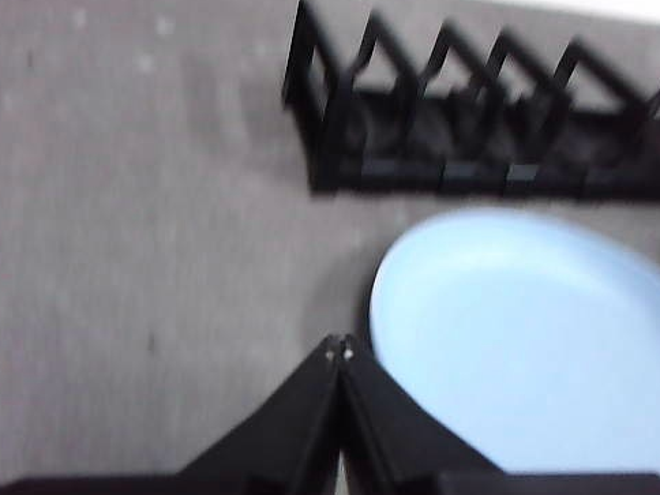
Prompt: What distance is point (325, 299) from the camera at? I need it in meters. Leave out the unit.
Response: 0.317

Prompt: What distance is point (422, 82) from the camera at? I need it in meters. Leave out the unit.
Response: 0.361

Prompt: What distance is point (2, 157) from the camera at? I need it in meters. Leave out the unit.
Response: 0.345

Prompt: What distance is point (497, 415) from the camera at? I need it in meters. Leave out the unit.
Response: 0.281

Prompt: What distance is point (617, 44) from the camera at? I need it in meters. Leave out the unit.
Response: 0.753

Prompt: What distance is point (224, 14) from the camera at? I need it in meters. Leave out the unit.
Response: 0.568

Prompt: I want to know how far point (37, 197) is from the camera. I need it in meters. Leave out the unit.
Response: 0.327

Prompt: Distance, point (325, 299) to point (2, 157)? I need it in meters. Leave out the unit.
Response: 0.196

